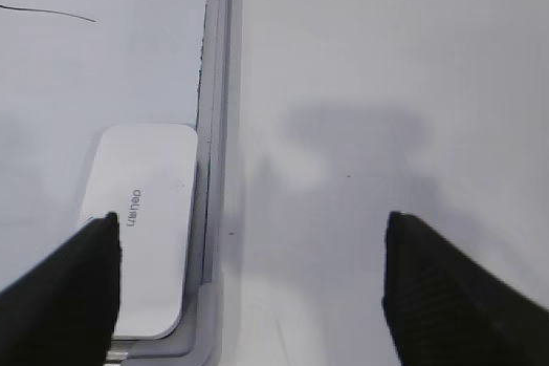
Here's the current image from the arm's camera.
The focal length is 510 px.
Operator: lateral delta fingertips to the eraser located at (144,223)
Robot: 5.6 cm to the left.
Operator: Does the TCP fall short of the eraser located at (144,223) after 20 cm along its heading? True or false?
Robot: False.
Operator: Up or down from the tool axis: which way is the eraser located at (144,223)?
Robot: Down.
